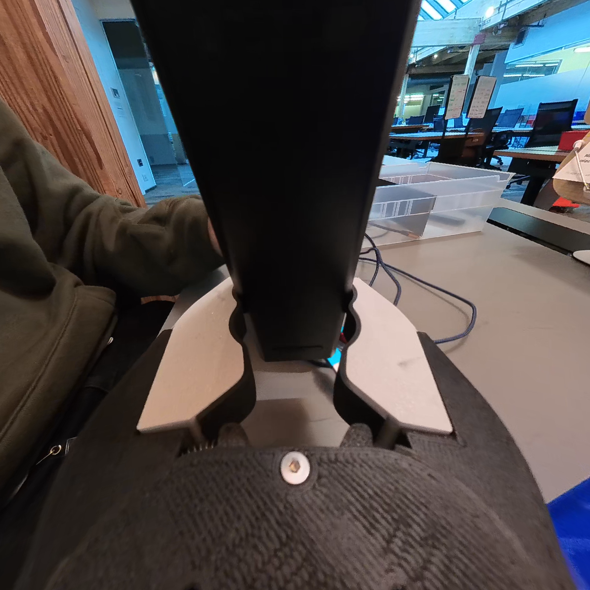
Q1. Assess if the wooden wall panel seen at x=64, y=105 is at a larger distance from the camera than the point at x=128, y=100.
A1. No

